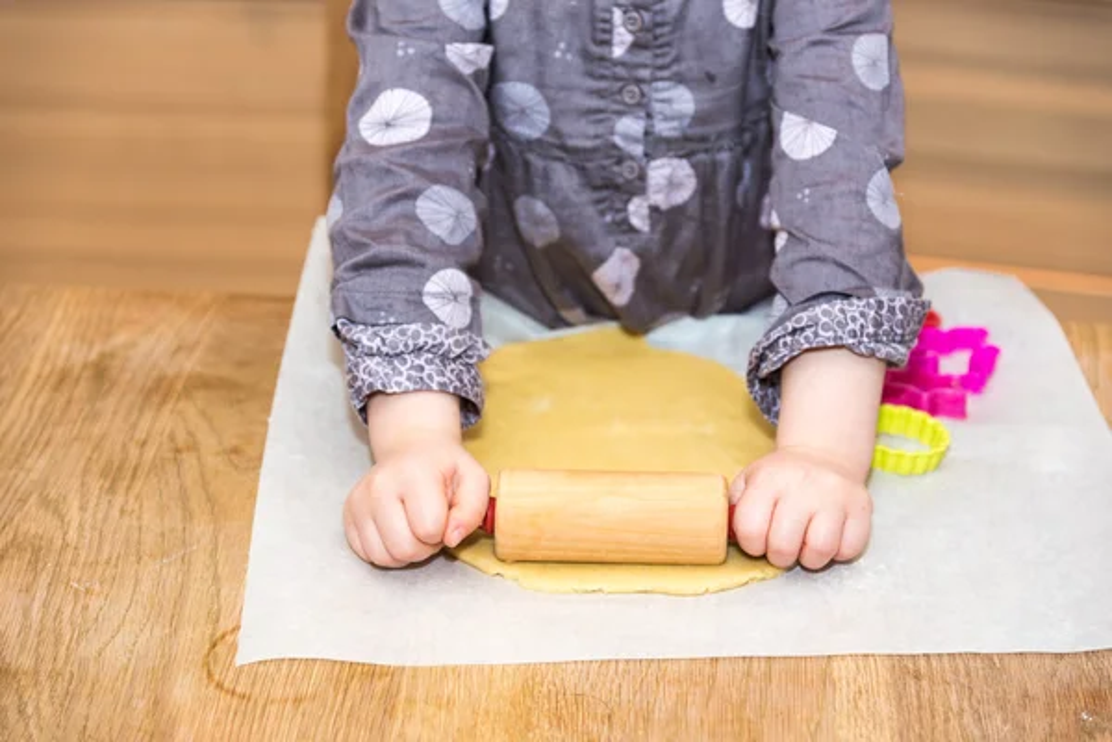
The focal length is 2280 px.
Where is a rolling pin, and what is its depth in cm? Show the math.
Location: (610, 518)
Endpoints: (486, 514), (731, 520)
Size in the image = √((731 − 486)² + (520 − 514)²) = 245 px
True size ≈ 12.9 cm
Distance = focal length × true size ÷ size in the image = 2280 × 12.9 ÷ 245 = 120.0 cm
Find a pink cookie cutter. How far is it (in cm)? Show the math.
Location: (936, 383)
Endpoints: (888, 403), (994, 345)
Size in the image = √((994 − 888)² + (403 − 345)²) = 121 px
True size ≈ 7.3 cm
Distance = focal length × true size ÷ size in the image = 2280 × 7.3 ÷ 121 = 137.6 cm
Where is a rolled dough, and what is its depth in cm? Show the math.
Location: (616, 433)
Endpoints: (486, 388), (779, 570)
Size in the image = √((779 − 486)² + (570 − 388)²) = 345 px
True size ≈ 20.4 cm
Distance = focal length × true size ÷ size in the image = 2280 × 20.4 ÷ 345 = 134.8 cm
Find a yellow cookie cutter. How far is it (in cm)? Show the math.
Location: (912, 431)
Endpoints: (877, 423), (942, 459)
Size in the image = √((942 − 877)² + (459 − 423)²) = 74 px
True size ≈ 4.3 cm
Distance = focal length × true size ÷ size in the image = 2280 × 4.3 ÷ 74 = 132.5 cm
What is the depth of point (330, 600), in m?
1.209
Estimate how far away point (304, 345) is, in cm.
141.5
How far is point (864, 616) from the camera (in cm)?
120.2
